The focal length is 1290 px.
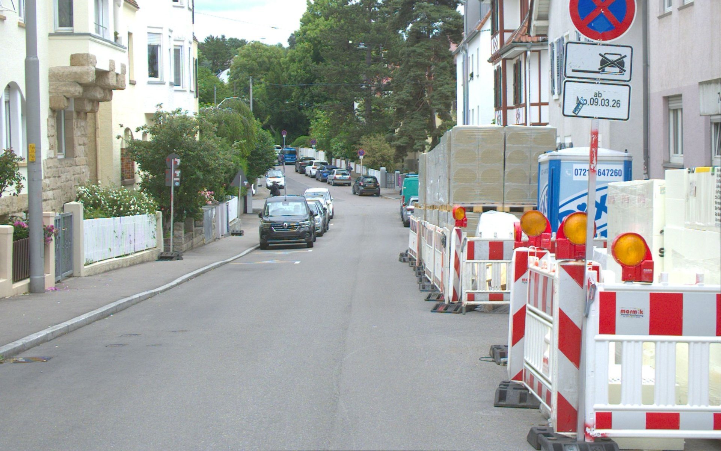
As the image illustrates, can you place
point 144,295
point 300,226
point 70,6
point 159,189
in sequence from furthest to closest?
point 300,226
point 159,189
point 70,6
point 144,295

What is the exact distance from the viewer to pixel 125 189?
3938 cm

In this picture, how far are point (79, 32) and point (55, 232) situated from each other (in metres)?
10.3

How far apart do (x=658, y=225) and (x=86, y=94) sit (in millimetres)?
23904

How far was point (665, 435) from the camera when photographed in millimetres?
7549

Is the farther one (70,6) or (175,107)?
(175,107)

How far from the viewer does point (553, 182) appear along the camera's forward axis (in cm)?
1849

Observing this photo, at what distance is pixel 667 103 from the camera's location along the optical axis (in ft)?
82.4

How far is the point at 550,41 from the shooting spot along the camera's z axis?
151ft

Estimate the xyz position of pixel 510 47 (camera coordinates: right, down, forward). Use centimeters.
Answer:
(603, -680, 5070)

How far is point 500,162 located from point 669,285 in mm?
11240

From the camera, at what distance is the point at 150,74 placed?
4365 centimetres

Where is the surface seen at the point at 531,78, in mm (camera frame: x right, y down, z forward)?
(6414, -5215, 47489)

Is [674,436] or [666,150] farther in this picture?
[666,150]

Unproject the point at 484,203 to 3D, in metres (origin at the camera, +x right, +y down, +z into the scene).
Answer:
(2.00, -0.27, 20.38)

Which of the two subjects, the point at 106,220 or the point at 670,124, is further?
the point at 106,220

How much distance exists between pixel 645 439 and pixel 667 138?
18358mm

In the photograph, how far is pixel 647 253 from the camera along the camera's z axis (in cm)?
964

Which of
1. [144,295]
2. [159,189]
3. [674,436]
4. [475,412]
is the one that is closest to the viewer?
[674,436]

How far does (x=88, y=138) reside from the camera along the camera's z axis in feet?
113

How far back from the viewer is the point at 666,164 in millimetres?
25266

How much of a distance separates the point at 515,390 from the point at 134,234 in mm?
21838

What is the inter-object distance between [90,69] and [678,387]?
2436cm
